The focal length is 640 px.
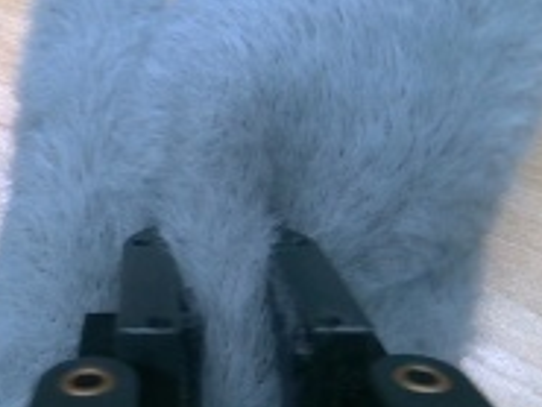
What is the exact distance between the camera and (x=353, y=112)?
11.1 centimetres

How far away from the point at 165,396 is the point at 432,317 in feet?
0.16

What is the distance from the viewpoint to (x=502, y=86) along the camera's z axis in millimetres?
119

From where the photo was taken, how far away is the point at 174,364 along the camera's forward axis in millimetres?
70

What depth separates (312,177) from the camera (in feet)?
0.35

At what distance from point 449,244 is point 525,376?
0.03 m

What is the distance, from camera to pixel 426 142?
0.372 ft

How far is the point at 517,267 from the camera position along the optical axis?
5.24 inches

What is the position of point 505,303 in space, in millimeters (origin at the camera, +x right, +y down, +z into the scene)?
(42, 19, 126)

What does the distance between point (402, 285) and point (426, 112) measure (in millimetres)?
30

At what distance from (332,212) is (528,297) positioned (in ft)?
0.17

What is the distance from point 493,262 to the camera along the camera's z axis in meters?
0.12

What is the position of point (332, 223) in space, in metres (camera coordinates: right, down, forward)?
(0.009, 0.003, 0.106)

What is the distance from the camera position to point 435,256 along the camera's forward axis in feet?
0.36

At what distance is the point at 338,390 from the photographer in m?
0.07

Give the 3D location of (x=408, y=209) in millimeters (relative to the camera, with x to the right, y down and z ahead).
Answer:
(22, 1, 110)

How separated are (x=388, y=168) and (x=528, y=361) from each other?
0.156 ft
